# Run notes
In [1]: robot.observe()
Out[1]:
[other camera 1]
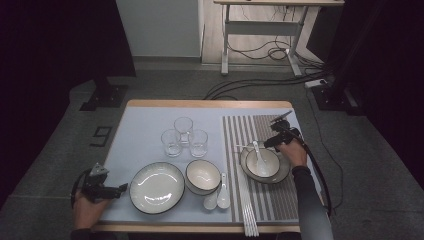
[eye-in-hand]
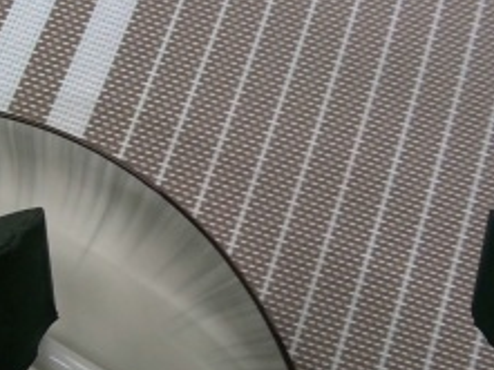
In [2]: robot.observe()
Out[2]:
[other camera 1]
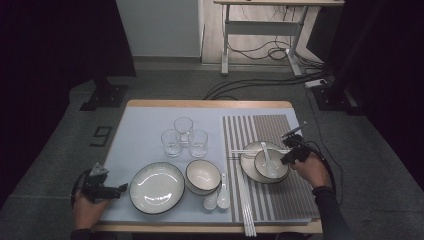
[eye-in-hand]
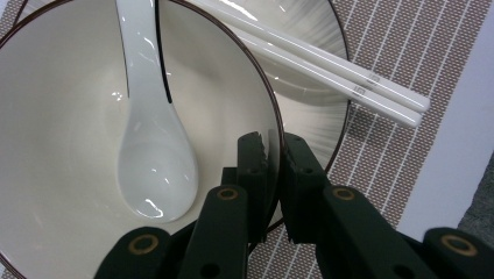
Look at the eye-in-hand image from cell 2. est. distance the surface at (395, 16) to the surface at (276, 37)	8.0 cm
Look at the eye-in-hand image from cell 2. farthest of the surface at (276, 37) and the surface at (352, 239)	the surface at (276, 37)
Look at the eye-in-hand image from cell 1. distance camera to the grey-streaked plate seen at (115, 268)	12.2 cm
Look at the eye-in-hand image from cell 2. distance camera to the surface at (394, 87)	11.8 cm
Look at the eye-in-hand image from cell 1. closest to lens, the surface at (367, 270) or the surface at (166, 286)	the surface at (166, 286)
